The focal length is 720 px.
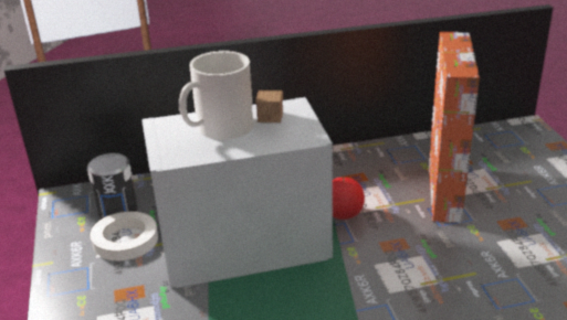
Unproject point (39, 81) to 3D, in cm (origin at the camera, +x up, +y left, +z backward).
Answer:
(14.7, 45.8, -139.2)

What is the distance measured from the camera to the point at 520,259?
1220 mm

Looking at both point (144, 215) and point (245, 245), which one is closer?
point (245, 245)

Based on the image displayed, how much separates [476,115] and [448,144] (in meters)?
0.46

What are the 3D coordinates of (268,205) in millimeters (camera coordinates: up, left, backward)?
(-73, 25, -1156)

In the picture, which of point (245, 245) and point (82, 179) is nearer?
point (245, 245)

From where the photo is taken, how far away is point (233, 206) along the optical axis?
1.14 metres

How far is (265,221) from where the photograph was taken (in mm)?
1171

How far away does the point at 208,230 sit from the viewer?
115.3 centimetres

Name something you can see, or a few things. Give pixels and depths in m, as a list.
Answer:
- mug (220,95): 1.112 m
- can (112,184): 1.320 m

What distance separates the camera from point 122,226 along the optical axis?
1.34 meters

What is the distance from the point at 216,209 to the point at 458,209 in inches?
17.93

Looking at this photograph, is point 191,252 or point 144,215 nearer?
point 191,252

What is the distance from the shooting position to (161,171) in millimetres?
1082

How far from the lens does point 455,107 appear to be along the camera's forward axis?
120.1 centimetres

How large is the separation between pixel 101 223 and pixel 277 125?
38.8 centimetres

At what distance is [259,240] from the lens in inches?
46.71

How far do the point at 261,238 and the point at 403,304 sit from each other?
0.832 ft
